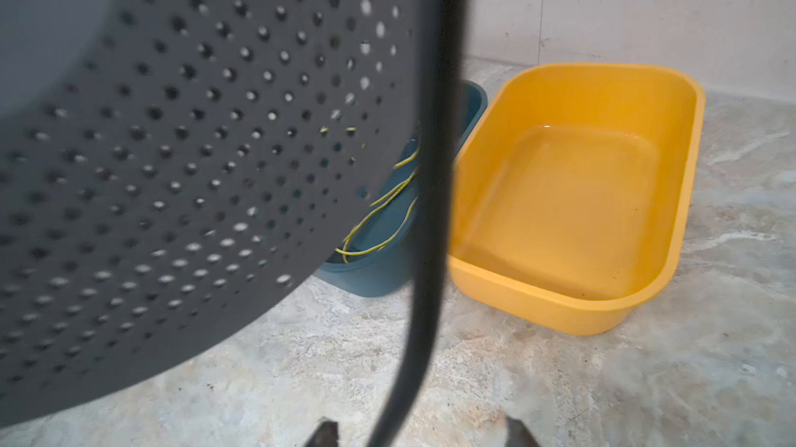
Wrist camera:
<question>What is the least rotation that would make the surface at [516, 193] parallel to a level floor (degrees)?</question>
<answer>0</answer>
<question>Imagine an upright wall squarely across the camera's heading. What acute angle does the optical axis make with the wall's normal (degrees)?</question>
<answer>45</answer>
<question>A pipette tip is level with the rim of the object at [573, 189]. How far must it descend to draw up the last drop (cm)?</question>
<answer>6.3</answer>
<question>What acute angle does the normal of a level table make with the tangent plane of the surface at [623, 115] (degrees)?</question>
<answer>11</answer>
